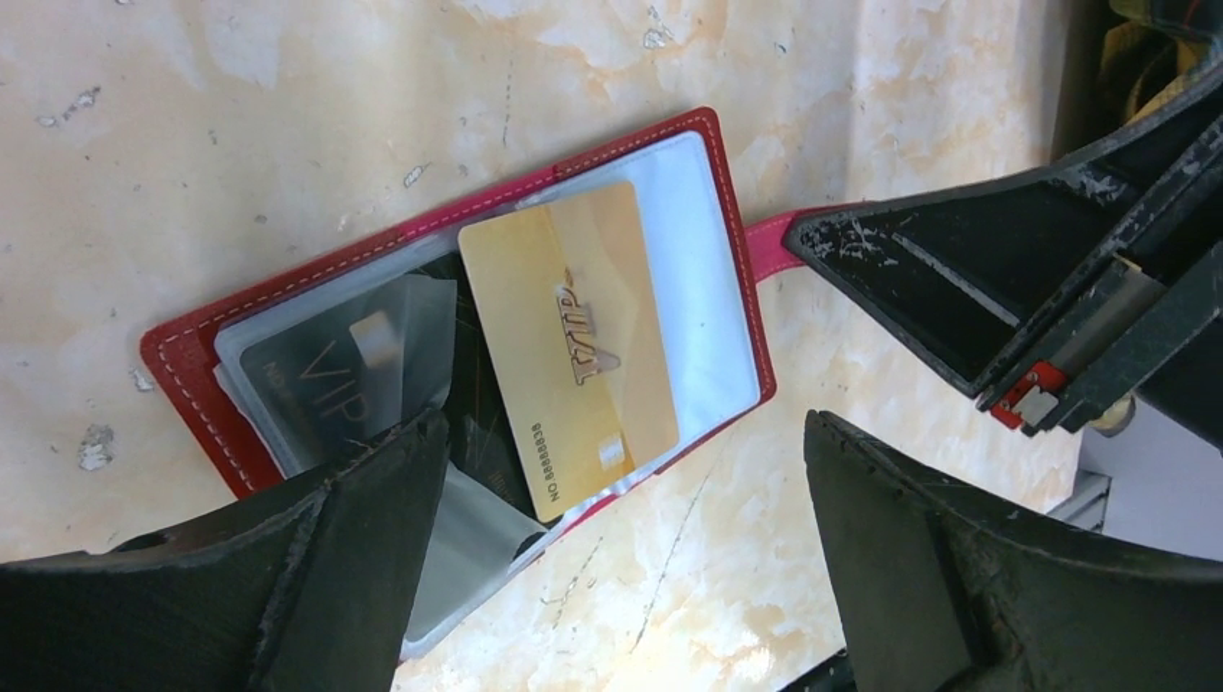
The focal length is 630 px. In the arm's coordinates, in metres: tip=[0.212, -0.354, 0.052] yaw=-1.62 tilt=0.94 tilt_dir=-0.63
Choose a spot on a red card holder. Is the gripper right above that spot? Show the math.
Red card holder: pixel (176, 345)
Going straight down, the gripper lands at: (561, 406)
Offset right in the image ≈ -0.085 m
Offset up in the image ≈ 0.022 m
Image right, in the arm's axes = (cos(yaw), sin(yaw)) = (cos(-1.62), sin(-1.62)) = (-0.049, -0.999)
Image up, in the arm's axes = (-sin(yaw), cos(yaw)) = (0.999, -0.049)
Move = offset right * image right + offset up * image up = -0.085 * (-0.049, -0.999) + 0.022 * (0.999, -0.049) = (0.026, 0.084) m
New position = tip + move = (0.212, -0.354) + (0.026, 0.084) = (0.238, -0.270) m
Distance to move = sqrt(0.026^2 + 0.084^2) = 0.088 m
Lined up (within 0.02 m)? 0.088 >= 0.02, so no
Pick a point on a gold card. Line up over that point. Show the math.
Gold card: pixel (554, 255)
Going straight down, the gripper lands at: (561, 406)
Offset right in the image ≈ -0.002 m
Offset up in the image ≈ 0.041 m
Image right, in the arm's axes = (cos(yaw), sin(yaw)) = (cos(-1.62), sin(-1.62)) = (-0.049, -0.999)
Image up, in the arm's axes = (-sin(yaw), cos(yaw)) = (0.999, -0.049)
Move = offset right * image right + offset up * image up = -0.002 * (-0.049, -0.999) + 0.041 * (0.999, -0.049) = (0.041, 0.000) m
New position = tip + move = (0.212, -0.354) + (0.041, 0.000) = (0.253, -0.354) m
Distance to move = sqrt(0.041^2 + 0.000^2) = 0.041 m
Lined up before the move (within 0.02 m)? 0.041 >= 0.02, so no
